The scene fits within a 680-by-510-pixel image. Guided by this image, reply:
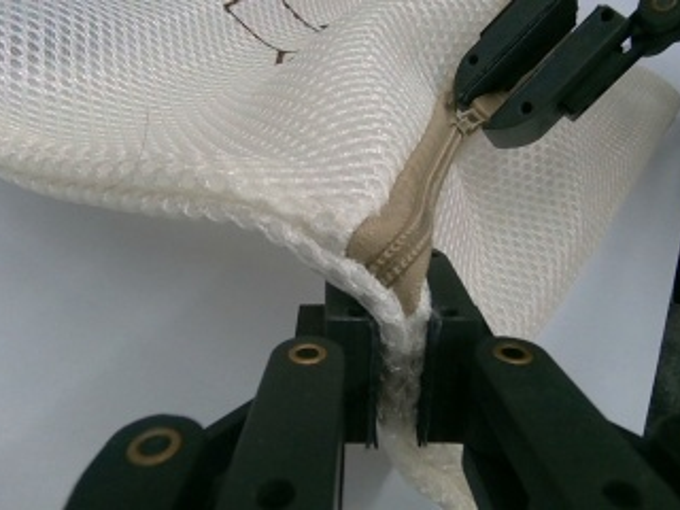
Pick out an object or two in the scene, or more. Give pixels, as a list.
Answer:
- tan zipper (417, 213)

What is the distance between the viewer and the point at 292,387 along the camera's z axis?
0.065 metres

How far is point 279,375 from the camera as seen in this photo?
0.067m

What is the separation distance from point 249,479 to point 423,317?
0.135ft

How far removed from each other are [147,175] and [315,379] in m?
0.054

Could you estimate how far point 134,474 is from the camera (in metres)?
0.052

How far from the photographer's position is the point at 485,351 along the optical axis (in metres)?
0.071

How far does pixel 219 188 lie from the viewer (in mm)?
89

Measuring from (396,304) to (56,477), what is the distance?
0.128 metres

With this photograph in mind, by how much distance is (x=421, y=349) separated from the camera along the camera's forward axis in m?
0.082

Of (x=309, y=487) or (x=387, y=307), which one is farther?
(x=387, y=307)

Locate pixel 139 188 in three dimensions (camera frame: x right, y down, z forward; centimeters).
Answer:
(-4.0, -1.3, 9.2)

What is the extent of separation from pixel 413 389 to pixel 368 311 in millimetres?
18

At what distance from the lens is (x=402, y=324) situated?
0.081 metres

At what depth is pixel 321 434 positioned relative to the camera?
58 mm

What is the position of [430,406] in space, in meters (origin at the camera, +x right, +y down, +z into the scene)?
(0.016, 0.027, 0.083)

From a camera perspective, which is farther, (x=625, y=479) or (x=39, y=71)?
(x=39, y=71)

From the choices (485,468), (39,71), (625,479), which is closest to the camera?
(625,479)
